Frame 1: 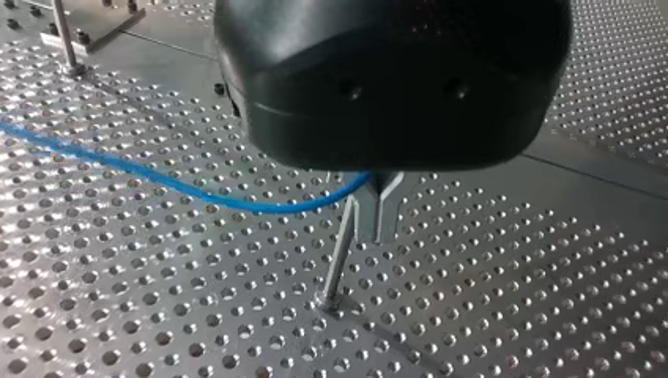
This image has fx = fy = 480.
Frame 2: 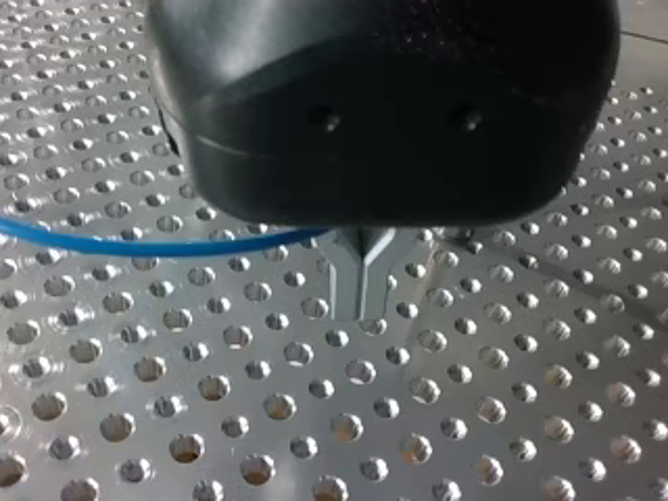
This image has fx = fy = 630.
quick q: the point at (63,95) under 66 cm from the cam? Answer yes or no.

Yes

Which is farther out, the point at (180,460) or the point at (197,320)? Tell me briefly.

Probably the point at (197,320).

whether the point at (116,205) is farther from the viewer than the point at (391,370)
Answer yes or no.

Yes

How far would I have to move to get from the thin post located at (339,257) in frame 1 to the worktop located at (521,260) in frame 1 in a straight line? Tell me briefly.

approx 16.4 cm

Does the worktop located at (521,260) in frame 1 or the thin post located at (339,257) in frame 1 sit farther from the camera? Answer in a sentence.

That's the worktop.

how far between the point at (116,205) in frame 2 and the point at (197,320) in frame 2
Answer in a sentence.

My estimate is 6.3 cm.

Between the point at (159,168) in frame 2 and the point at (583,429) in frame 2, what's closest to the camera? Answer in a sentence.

The point at (583,429) in frame 2 is in front.

